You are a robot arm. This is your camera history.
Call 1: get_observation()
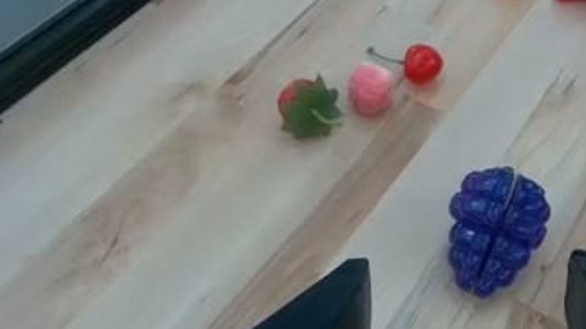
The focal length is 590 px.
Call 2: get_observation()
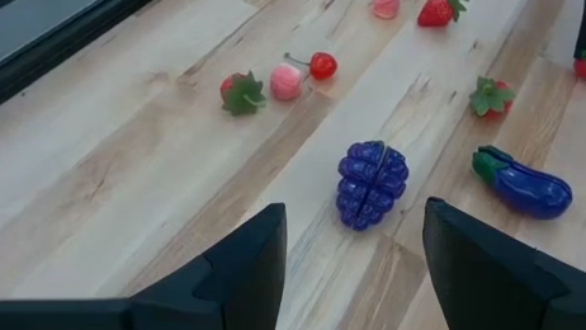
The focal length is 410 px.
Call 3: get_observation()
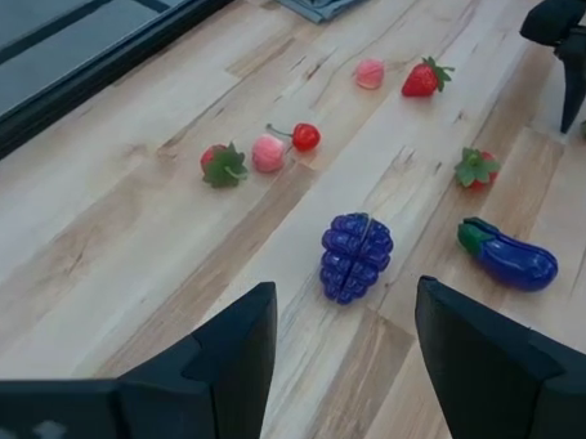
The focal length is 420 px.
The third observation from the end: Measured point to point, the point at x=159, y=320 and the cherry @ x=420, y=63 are 208 millimeters apart.
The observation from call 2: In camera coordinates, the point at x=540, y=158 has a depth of 338 millimeters.
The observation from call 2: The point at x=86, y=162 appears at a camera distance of 326 millimeters.
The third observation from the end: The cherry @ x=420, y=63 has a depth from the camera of 360 millimeters.
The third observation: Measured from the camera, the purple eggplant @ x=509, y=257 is 298 millimeters away.
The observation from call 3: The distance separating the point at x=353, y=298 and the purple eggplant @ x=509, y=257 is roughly 119 millimeters.
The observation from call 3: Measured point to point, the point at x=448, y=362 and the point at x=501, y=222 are 301 millimeters apart.
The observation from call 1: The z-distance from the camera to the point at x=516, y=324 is 276 millimeters.
